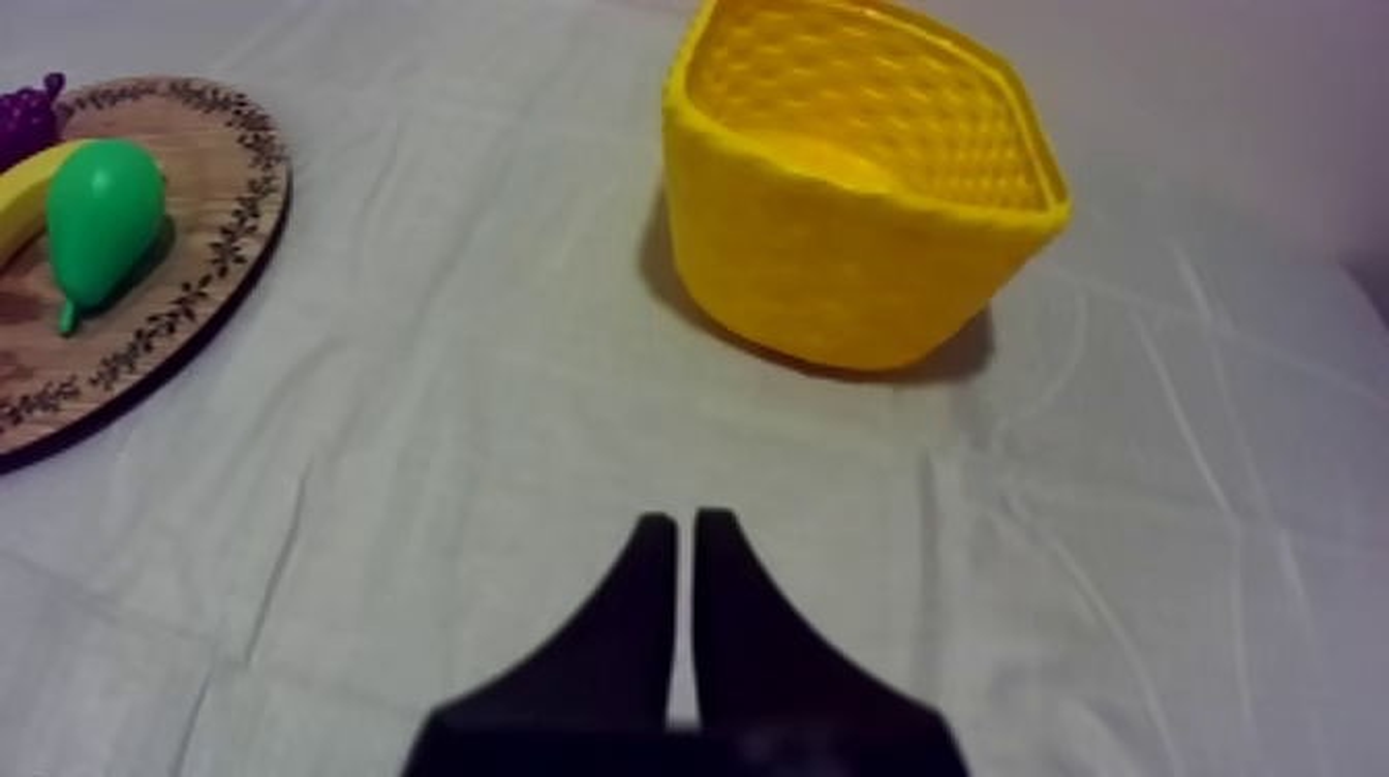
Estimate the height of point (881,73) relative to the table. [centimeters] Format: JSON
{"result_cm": 6.3}
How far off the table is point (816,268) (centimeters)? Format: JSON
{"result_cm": 6.3}
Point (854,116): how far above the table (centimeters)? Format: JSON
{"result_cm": 3.0}
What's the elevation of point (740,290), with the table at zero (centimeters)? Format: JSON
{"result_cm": 3.3}
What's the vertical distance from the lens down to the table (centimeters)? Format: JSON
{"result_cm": 25.7}
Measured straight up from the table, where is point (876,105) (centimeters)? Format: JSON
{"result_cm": 4.2}
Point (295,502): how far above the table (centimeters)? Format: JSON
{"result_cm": 0.0}
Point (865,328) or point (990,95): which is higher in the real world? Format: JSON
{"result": "point (990,95)"}
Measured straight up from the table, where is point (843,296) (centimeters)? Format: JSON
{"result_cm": 5.2}
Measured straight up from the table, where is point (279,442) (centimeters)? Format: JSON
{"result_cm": 0.0}
